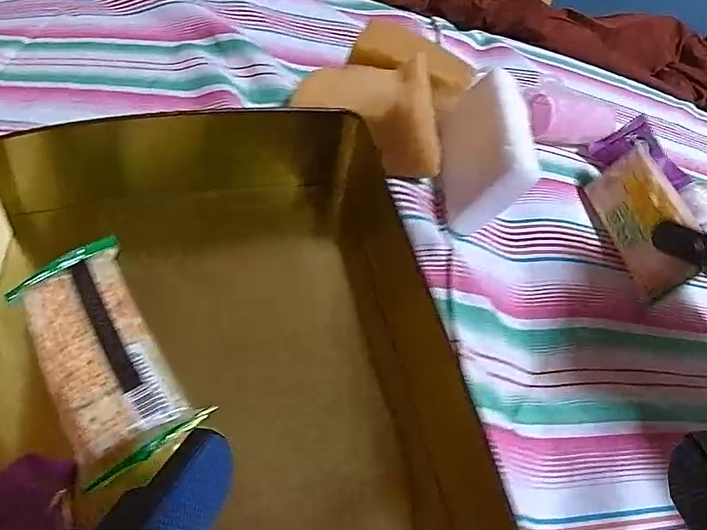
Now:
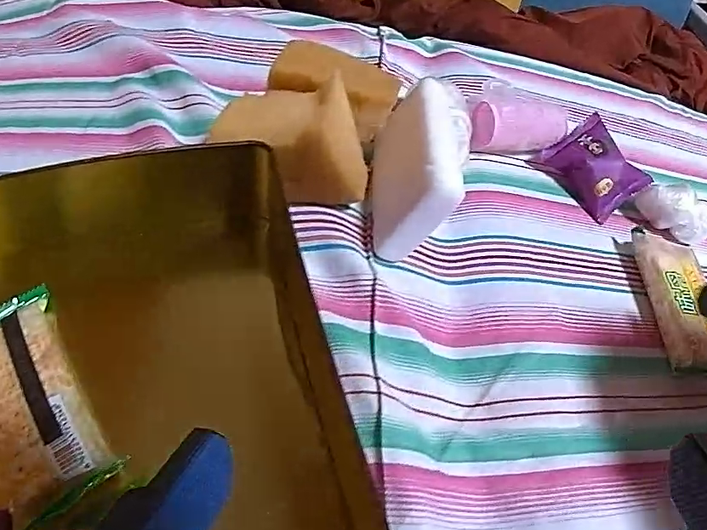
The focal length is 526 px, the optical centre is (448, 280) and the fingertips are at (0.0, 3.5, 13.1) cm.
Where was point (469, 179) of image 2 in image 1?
[539, 163]
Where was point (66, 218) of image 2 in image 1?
[136, 171]
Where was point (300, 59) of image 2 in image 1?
[383, 37]
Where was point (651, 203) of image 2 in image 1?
[688, 201]
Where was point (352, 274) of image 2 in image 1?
[429, 244]
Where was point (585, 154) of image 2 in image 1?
[630, 150]
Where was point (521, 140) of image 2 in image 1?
[572, 133]
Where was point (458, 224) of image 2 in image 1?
[519, 206]
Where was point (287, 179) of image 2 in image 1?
[378, 148]
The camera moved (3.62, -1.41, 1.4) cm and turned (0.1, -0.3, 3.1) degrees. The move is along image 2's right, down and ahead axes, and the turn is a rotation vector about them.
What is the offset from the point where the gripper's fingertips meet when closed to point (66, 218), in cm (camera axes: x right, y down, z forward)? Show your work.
Match in image 1: (136, 171)
Lens distortion: too large to triangulate
Depth ≈ 20.9 cm
Right of the camera ≈ -19.0 cm
Down from the camera ≈ -3.1 cm
From the fingertips = (right, down, depth) - fingertips = (-19.0, -3.1, 20.9) - (0.0, 3.5, 13.1) = (-19.0, -6.6, 7.8) cm
Is that point where the fingertips would close? no
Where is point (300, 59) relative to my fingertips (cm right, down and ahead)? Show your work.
Match in image 1: (383, 37)
Lens distortion: too large to triangulate
Depth ≈ 25.6 cm
Right of the camera ≈ -7.9 cm
Down from the camera ≈ -11.9 cm
From the fingertips = (right, down, depth) - fingertips = (-7.9, -11.9, 25.6) - (0.0, 3.5, 13.1) = (-7.9, -15.4, 12.5) cm
Is that point where the fingertips would close? no
